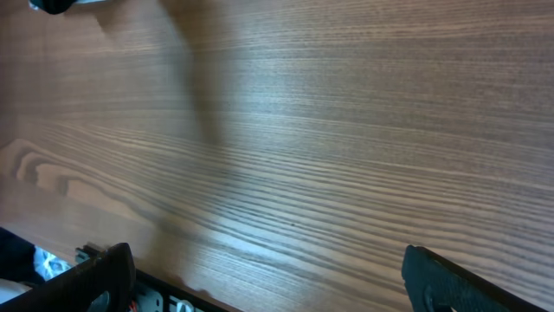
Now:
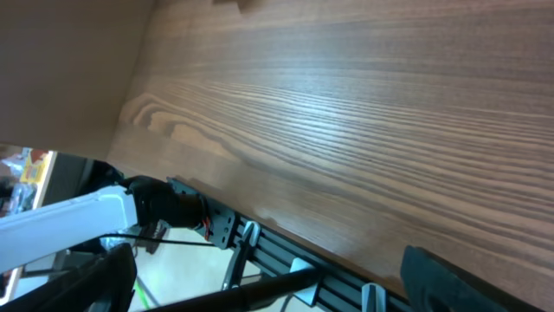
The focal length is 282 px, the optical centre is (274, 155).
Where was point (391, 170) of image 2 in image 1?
[317, 235]
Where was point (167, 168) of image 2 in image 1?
[75, 234]
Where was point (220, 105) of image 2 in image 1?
[112, 156]
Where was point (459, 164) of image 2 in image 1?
[385, 228]
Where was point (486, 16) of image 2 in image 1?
[390, 47]
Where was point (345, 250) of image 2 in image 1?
out of view
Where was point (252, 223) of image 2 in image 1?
[182, 304]
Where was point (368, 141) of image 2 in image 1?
[286, 202]
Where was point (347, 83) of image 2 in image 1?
[250, 131]
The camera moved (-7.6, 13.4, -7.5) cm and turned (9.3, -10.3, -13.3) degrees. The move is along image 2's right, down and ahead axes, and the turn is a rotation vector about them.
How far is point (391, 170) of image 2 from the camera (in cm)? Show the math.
In image 1: (317, 235)
Lens distortion: small
With the camera's turn undone = (317, 235) rotated by (-9.3, 10.3, 13.3) degrees = (347, 307)
Disparity in y = 307 - 170 = 137 px
Pixels from centre = 307 - 155 = 152 px
Depth = (focal length * move down - pixels from centre * move ahead) / disparity = (282 * 13.4 - 152 * (-7.5)) / 137 = (3778.8 - (-1140)) / 137 = 4918.8 / 137 = 35.9 cm
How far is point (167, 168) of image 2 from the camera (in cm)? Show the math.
In image 1: (75, 234)
Lens distortion: small
With the camera's turn undone = (75, 234) rotated by (-9.3, 10.3, 13.3) degrees = (120, 234)
Disparity in y = 234 - 168 = 66 px
Pixels from centre = 234 - 155 = 79 px
Depth = (focal length * move down - pixels from centre * move ahead) / disparity = (282 * 13.4 - 79 * (-7.5)) / 66 = (3778.8 - (-592.5)) / 66 = 4371.3 / 66 = 66.2 cm
